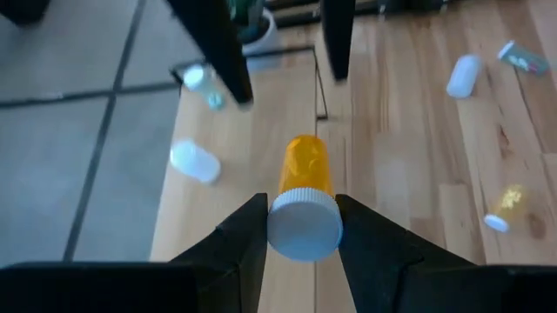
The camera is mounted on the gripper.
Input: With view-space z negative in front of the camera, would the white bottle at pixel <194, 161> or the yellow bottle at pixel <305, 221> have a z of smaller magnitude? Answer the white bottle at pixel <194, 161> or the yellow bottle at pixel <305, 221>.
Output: the yellow bottle
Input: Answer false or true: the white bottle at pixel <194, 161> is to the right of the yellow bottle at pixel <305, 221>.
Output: false
